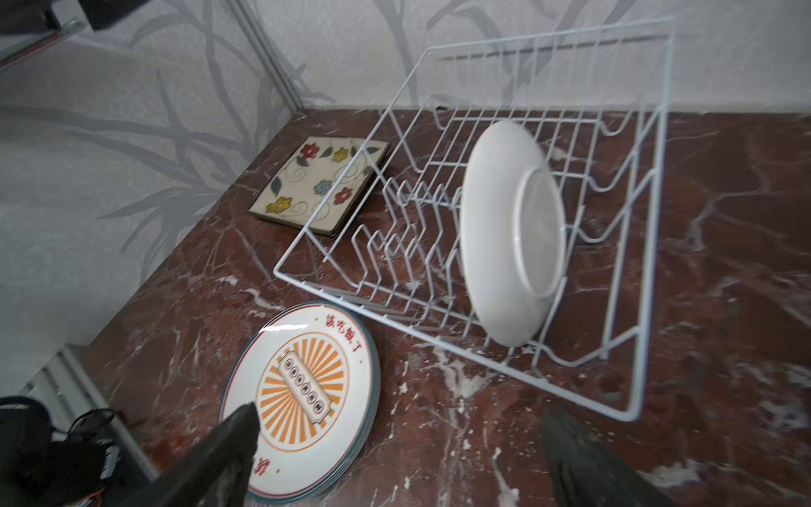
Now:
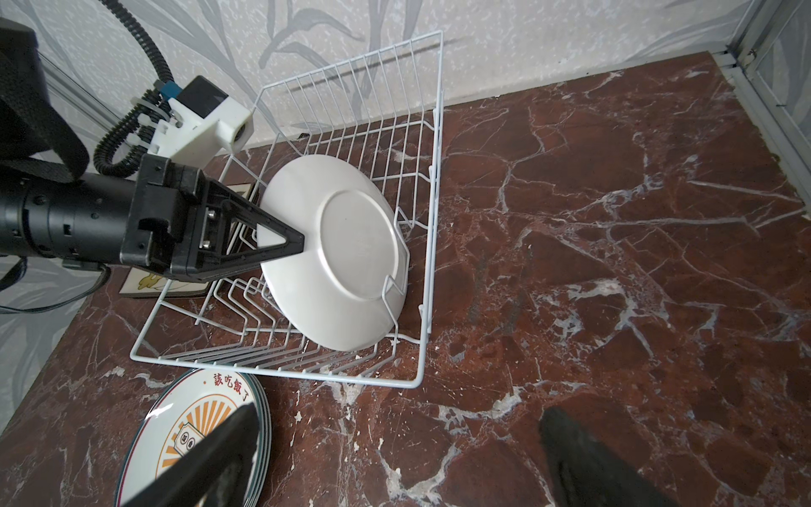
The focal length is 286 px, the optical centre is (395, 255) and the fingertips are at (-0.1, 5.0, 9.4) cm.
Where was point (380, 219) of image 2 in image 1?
[554, 213]
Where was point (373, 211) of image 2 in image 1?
[550, 202]
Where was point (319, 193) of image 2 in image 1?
[523, 162]
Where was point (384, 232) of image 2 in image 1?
[551, 228]
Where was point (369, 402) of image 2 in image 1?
[488, 403]
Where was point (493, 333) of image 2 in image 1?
[665, 386]
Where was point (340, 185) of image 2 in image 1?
[537, 162]
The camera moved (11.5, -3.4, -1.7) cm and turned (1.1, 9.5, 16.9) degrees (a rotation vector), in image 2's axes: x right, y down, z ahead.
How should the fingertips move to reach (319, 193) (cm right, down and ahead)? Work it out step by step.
Same point in image 1: (523, 162)
Lens distortion: small
Corrected for the turn = (523, 162) rotated by (-1.1, -9.5, -16.9) degrees = (440, 148)
Shift in x = 440 - 319 = 121 px
Pixels from centre = 440 - 395 = 45 px
Depth = (focal length × move right - pixels from centre × move ahead) / shift = (286 × 11.5 - 45 × (-1.7)) / 121 = (3289 - (-76.5)) / 121 = 3365.5 / 121 = 27.8 cm
Right of the camera ≈ -7.4 cm
Down from the camera ≈ -5.7 cm
Offset = (right, down, depth) - fingertips = (-7.4, -5.7, 27.8) - (-0.1, 5.0, 9.4) = (-7.3, -10.7, 18.4) cm
Would the fingertips close on that exact spot? no
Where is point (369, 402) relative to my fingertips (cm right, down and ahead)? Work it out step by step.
Same point in image 1: (488, 403)
Lens distortion: small
Corrected for the turn = (488, 403) rotated by (-1.1, -9.5, -16.9) degrees = (477, 377)
Shift in x = 477 - 369 = 108 px
Pixels from centre = 477 - 395 = 82 px
Depth = (focal length × move right - pixels from centre × move ahead) / shift = (286 × 11.5 - 82 × (-1.7)) / 108 = (3289 - (-139.4)) / 108 = 3428.4 / 108 = 31.7 cm
Right of the camera ≈ -2.8 cm
Down from the camera ≈ 15.3 cm
Offset = (right, down, depth) - fingertips = (-2.8, 15.3, 31.7) - (-0.1, 5.0, 9.4) = (-2.7, 10.3, 22.3) cm
Would the fingertips close on that exact spot? no
